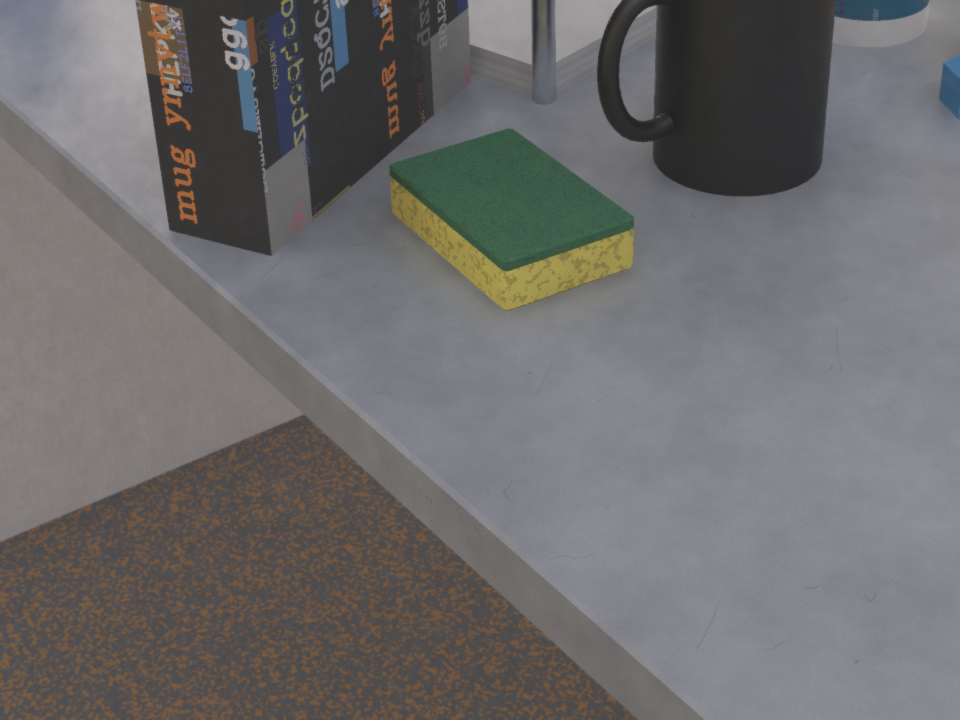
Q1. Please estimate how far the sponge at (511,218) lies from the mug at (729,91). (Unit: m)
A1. That's roughly 0.119m.

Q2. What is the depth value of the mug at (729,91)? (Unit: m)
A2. Roughly 0.797m from the viewpoint.

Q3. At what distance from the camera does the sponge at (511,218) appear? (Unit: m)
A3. Approximately 0.763m.

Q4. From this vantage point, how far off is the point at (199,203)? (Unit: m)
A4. Its depth is about 0.797m.

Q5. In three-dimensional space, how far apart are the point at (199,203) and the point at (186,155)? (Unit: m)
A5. 0.024m or so.

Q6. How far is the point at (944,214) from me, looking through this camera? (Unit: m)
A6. Estimated at 0.806m.

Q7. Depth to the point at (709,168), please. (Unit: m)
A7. 0.822m or so.

